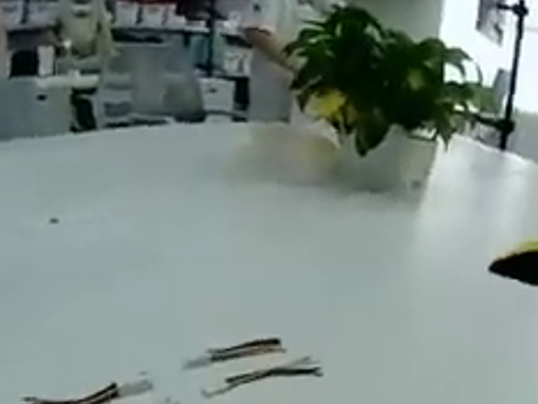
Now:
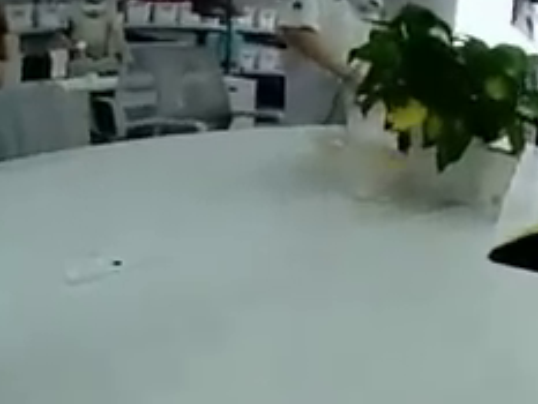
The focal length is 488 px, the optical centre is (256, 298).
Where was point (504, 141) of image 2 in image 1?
[428, 131]
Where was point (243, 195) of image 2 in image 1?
[180, 175]
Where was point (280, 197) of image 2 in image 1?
[213, 177]
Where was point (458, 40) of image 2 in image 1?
[389, 36]
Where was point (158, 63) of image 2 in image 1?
[135, 62]
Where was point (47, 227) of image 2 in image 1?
[5, 196]
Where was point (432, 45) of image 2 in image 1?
[363, 41]
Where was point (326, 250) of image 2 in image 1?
[237, 217]
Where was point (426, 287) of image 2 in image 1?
[318, 246]
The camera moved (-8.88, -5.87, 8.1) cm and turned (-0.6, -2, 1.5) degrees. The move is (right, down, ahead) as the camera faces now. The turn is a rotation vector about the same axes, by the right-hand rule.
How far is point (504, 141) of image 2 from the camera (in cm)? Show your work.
In image 1: (428, 131)
Lens distortion: too large to triangulate
Depth by eye: about 71.7 cm
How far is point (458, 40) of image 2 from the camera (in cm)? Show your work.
In image 1: (389, 36)
Lens distortion: too large to triangulate
Depth by eye: about 66.4 cm
